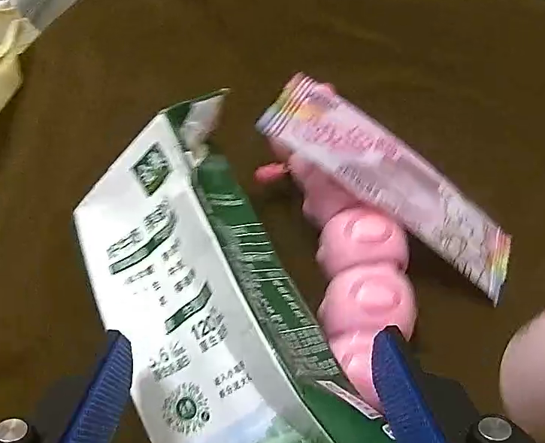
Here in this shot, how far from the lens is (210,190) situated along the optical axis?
140 millimetres

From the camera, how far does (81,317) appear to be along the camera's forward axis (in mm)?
170

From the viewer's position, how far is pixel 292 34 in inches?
10.82

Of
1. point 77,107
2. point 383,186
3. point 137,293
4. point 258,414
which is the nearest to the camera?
point 258,414

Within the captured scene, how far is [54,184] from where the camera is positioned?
0.210 meters

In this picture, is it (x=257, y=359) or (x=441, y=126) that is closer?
(x=257, y=359)

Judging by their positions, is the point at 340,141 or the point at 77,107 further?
the point at 77,107

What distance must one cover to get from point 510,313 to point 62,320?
0.181 meters

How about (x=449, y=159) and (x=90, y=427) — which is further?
(x=449, y=159)

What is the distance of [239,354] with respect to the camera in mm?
116

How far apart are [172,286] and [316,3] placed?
9.58 inches

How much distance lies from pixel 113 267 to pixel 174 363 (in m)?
0.043

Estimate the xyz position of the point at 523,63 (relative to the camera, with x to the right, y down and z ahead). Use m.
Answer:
(0.168, -0.104, 0.264)

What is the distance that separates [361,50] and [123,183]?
17.6 centimetres

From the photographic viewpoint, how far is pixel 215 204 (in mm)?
137

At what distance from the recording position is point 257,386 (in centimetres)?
11.1

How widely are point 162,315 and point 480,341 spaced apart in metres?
0.119

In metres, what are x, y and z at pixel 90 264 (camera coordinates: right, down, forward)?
(-0.065, 0.015, 0.157)

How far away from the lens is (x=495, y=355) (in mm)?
161

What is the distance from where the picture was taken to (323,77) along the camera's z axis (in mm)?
250

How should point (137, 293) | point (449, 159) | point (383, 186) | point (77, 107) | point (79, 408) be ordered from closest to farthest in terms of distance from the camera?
point (79, 408) < point (137, 293) < point (383, 186) < point (449, 159) < point (77, 107)

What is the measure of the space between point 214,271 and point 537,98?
0.763ft

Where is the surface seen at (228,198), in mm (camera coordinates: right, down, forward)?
(-13, -7, 141)
